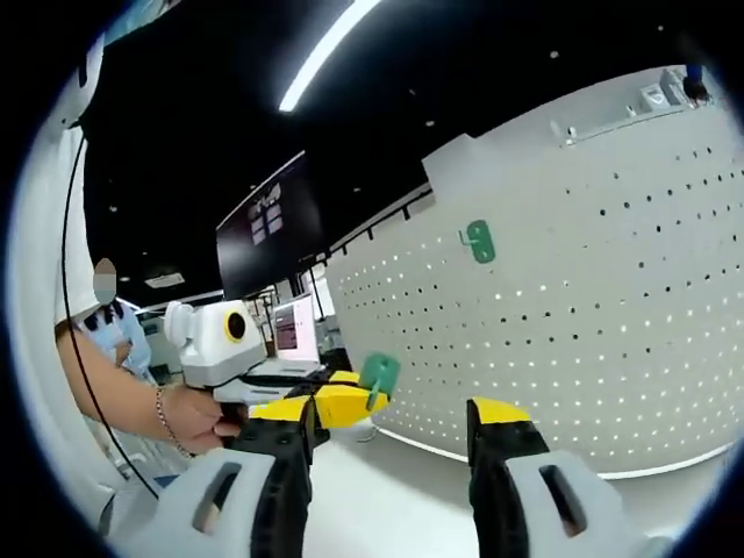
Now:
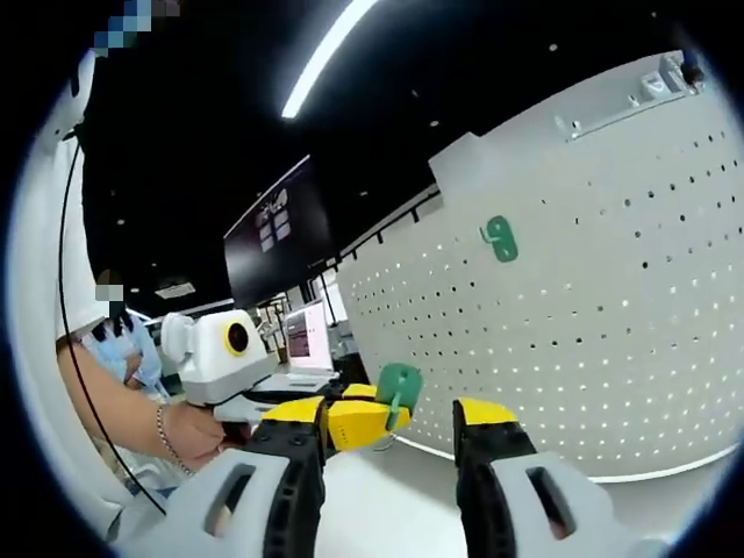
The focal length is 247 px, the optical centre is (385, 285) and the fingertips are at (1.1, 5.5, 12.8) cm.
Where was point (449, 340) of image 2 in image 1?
[430, 334]
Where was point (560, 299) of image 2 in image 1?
[542, 298]
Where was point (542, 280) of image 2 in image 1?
[521, 281]
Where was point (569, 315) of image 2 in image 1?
[552, 314]
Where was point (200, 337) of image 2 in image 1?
[203, 324]
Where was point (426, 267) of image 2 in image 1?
[409, 265]
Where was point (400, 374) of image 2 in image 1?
[381, 363]
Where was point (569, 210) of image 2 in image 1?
[553, 214]
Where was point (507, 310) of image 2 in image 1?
[486, 308]
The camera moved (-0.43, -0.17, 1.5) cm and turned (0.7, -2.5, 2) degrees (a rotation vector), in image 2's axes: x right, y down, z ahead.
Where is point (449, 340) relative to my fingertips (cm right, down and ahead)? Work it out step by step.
In image 1: (430, 334)
Lens distortion: small
With the camera's turn undone = (430, 334) rotated by (-0.7, 2.5, -2) degrees = (443, 336)
Shift in x = 443 - 449 = -6 px, too small to triangulate
Estimated depth ~ 29.7 cm
Right of the camera ~ 8.0 cm
Down from the camera ~ 6.8 cm
Offset = (right, down, depth) - fingertips = (8.0, 6.8, 29.7) - (1.1, 5.5, 12.8) = (6.9, 1.3, 16.9) cm
Between the fingers? no
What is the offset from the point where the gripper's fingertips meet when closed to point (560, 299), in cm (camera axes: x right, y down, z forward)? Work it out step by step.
In image 1: (542, 298)
Lens distortion: too large to triangulate
Estimated depth ~ 18.1 cm
Right of the camera ~ 15.8 cm
Down from the camera ~ 1.2 cm
Offset = (right, down, depth) - fingertips = (15.8, 1.2, 18.1) - (1.1, 5.5, 12.8) = (14.7, -4.3, 5.3) cm
Between the fingers? no
